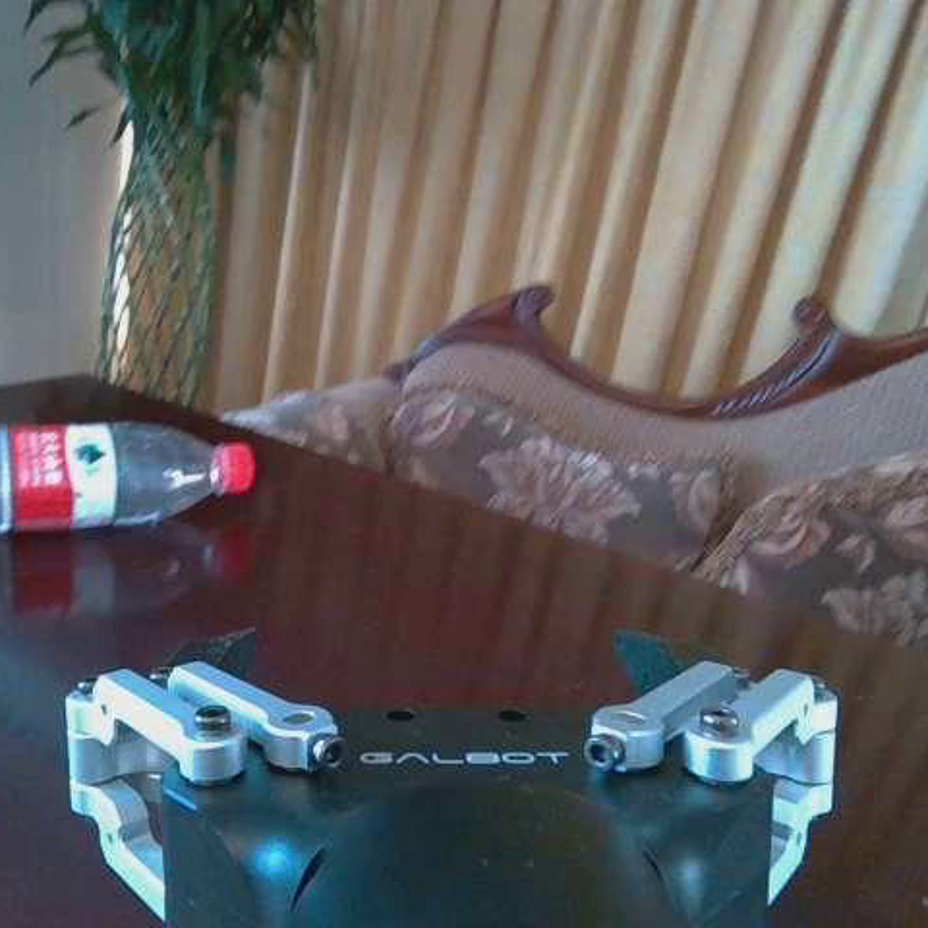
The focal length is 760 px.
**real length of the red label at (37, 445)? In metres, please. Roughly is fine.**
0.06 m.

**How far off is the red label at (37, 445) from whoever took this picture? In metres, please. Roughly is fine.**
0.43 m, roughly.

